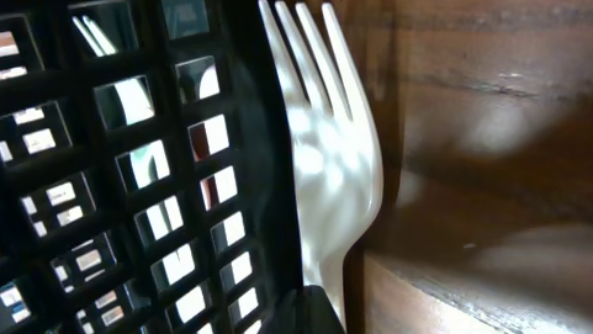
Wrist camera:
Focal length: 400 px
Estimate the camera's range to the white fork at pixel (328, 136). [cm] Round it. ~9 cm.
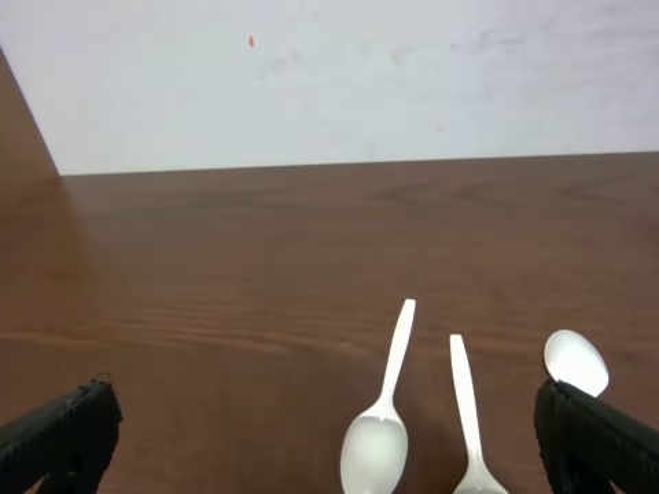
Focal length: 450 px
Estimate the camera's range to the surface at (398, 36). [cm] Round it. ~52 cm.
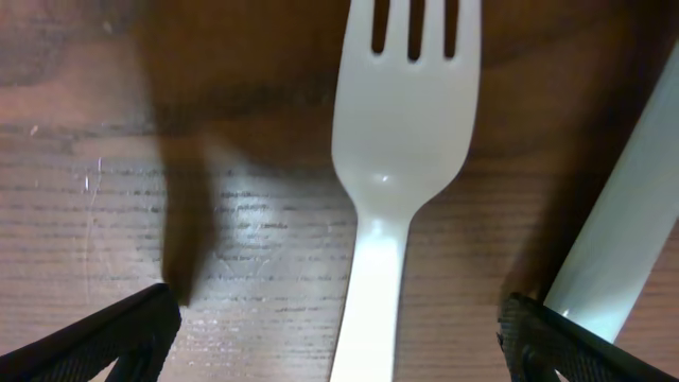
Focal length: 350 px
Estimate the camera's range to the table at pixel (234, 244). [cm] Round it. ~9 cm.
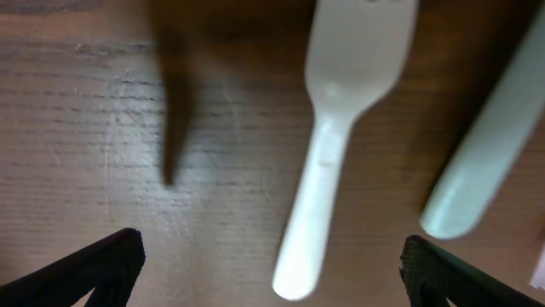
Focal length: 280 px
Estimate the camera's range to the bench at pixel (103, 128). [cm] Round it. ~10 cm.
